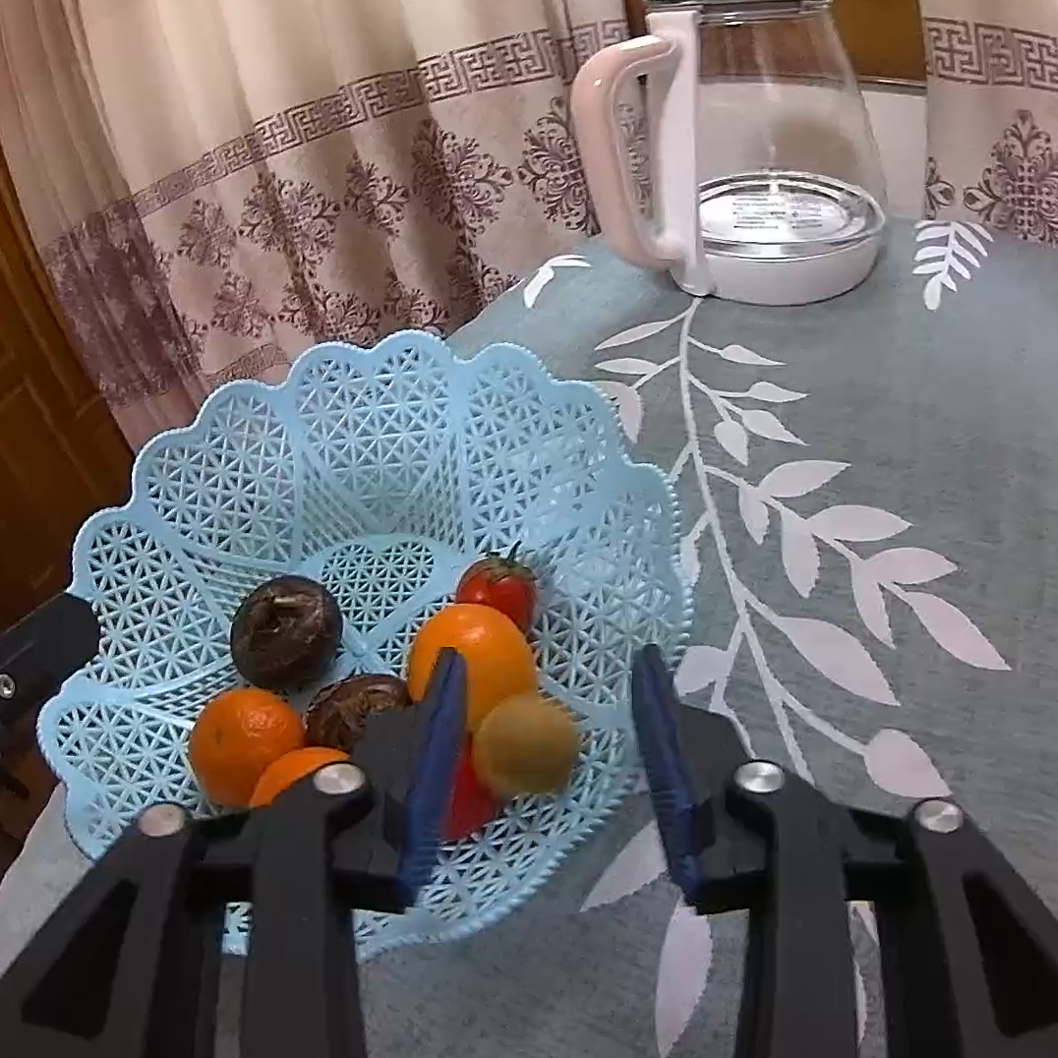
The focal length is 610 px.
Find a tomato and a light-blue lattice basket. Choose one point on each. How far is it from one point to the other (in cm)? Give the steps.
Tomato: at (499, 586), depth ≈ 18.5 cm
Light-blue lattice basket: at (359, 392), depth ≈ 23.5 cm
Difference across the image ≈ 9.4 cm
Depth difference = 23.5 - 18.5 = 5.0 cm
Straight-line distance = √(difference across the image² + depth difference²) = √(9.4² + 5.0²) = 10.6 cm
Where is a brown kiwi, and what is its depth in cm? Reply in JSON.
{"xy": [526, 743], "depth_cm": 13.6}
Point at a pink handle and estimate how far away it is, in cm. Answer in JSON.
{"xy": [601, 143], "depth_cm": 25.9}
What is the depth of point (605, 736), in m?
0.141
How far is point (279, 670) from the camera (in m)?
0.180
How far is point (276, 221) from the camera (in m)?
0.792
